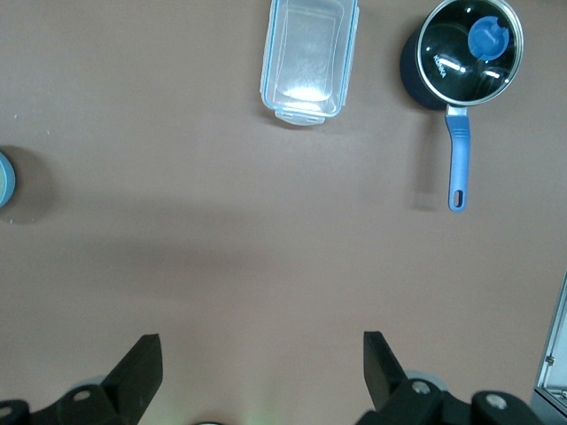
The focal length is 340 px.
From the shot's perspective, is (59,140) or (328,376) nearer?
(59,140)

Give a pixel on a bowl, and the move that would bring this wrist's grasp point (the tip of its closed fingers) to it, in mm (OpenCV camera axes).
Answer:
[4,178], offset (-455, -119, 400)

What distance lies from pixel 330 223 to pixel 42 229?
0.534 metres

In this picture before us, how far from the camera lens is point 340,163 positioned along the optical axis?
0.635m

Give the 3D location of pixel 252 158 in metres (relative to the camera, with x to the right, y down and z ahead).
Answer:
(-0.061, -0.100, 0.626)

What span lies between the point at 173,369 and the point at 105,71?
0.574 meters

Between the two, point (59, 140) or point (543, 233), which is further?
point (543, 233)

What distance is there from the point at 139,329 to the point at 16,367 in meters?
0.252

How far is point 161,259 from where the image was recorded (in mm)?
646

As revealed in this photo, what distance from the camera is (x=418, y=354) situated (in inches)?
27.61

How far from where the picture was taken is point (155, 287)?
0.653 m

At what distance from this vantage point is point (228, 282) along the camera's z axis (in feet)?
2.161

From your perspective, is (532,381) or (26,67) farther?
(532,381)

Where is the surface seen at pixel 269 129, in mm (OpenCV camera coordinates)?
(-29, -152, 619)

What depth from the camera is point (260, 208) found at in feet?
2.099

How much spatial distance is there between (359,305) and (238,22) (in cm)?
56.9

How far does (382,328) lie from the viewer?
68.9cm

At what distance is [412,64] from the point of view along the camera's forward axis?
56.4 cm
